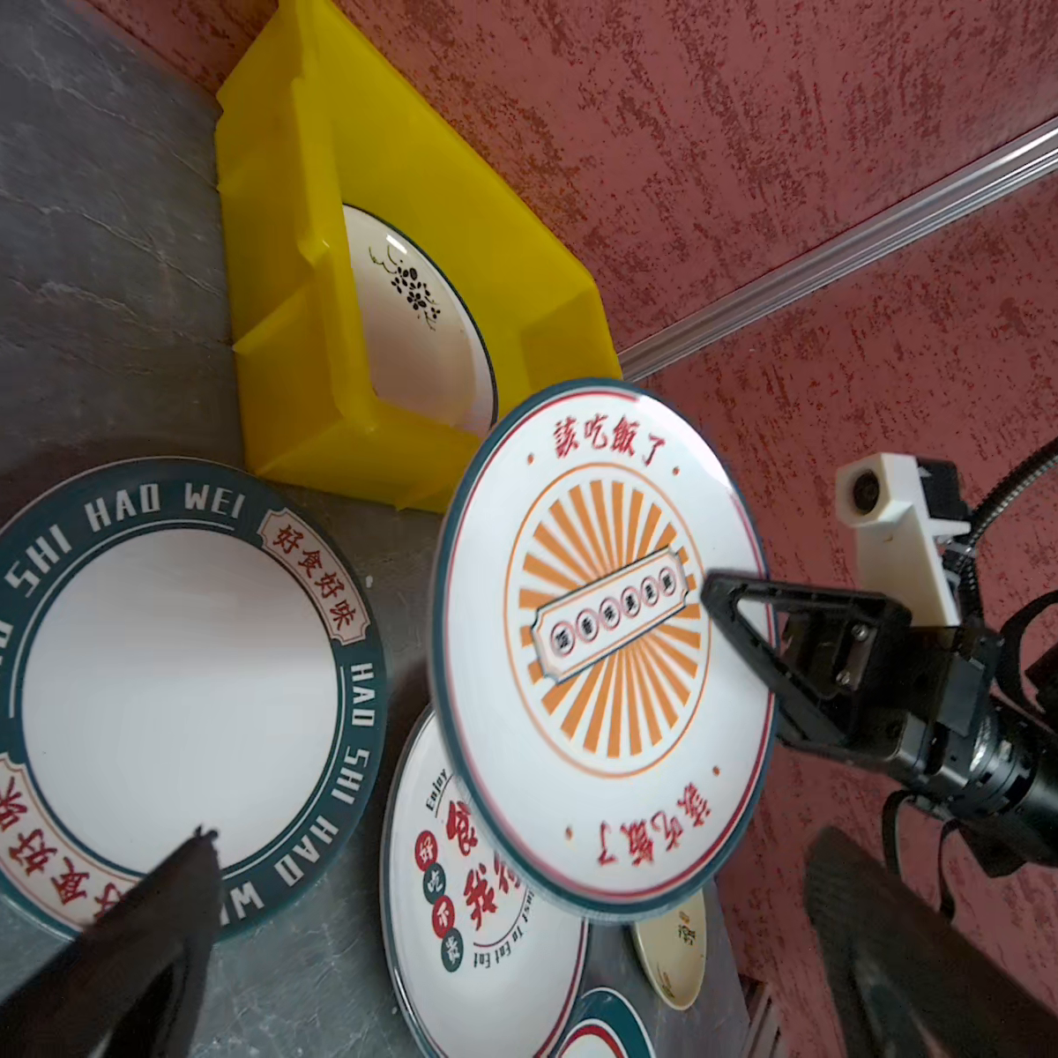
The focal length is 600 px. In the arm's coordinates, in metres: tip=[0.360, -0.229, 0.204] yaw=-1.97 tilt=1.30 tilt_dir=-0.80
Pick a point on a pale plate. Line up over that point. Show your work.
Pale plate: pixel (605, 711)
Spot straight below the gripper: (38, 917)
Gap right in the image ≈ 0.110 m
Gap up in the image ≈ 0.061 m
Image right, in the arm's axes = (cos(yaw), sin(yaw)) = (cos(-1.97), sin(-1.97)) = (-0.389, -0.921)
Image up, in the arm's axes = (-sin(yaw), cos(yaw)) = (0.921, -0.389)
Move = gap right × image right + gap up × image up = 0.110 × (-0.389, -0.921) + 0.061 × (0.921, -0.389) = (0.013, -0.125) m
Goal = tip + move = (0.360, -0.229) + (0.013, -0.125) = (0.373, -0.354) m
Length of the move = √(0.013² + (-0.125)²) = 0.126 m
Lined up before the move (within 0.02 m)? 0.126 ≥ 0.02, so no
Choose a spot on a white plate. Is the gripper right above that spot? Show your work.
White plate: pixel (428, 365)
Spot straight below the gripper: (38, 917)
Gap right in the image ≈ 0.109 m
Gap up in the image ≈ 0.321 m
Image right, in the arm's axes = (cos(yaw), sin(yaw)) = (cos(-1.97), sin(-1.97)) = (-0.389, -0.921)
Image up, in the arm's axes = (-sin(yaw), cos(yaw)) = (0.921, -0.389)
Move = gap right × image right + gap up × image up = 0.109 × (-0.389, -0.921) + 0.321 × (0.921, -0.389) = (0.253, -0.225) m
Goal = tip + move = (0.360, -0.229) + (0.253, -0.225) = (0.613, -0.454) m
Length of the move = √(0.253² + (-0.225)²) = 0.339 m
Lined up (within 0.02 m)? 0.339 ≥ 0.02, so no
